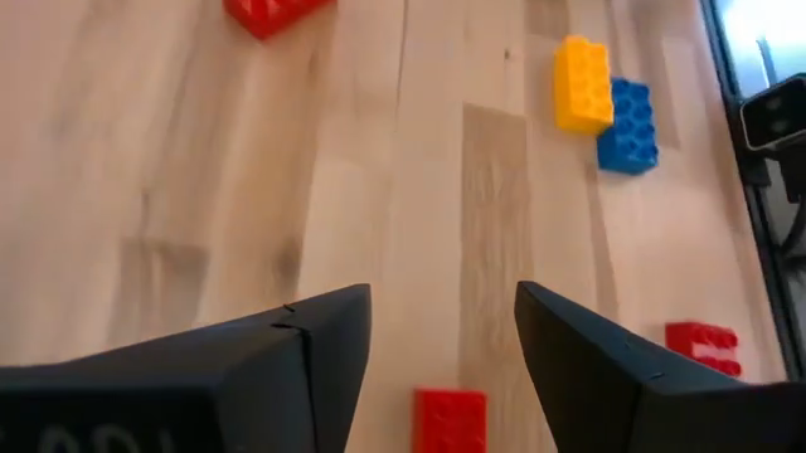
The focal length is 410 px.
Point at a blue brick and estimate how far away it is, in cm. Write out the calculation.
Pixel: (625, 142)
Opposite edges: (627, 81), (627, 173)
Size in pixels = 173 - 81 = 92 px
Real size ≈ 6.6 cm
Depth = focal length · real size / size in pixels = 410 · 6.6 / 92 = 29.4 cm
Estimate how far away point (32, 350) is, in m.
0.168
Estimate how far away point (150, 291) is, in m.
0.186
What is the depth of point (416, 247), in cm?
22.7
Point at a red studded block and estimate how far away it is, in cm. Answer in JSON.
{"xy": [703, 341], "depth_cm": 23.6}
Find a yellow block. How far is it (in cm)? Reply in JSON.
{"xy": [583, 98], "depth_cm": 27.0}
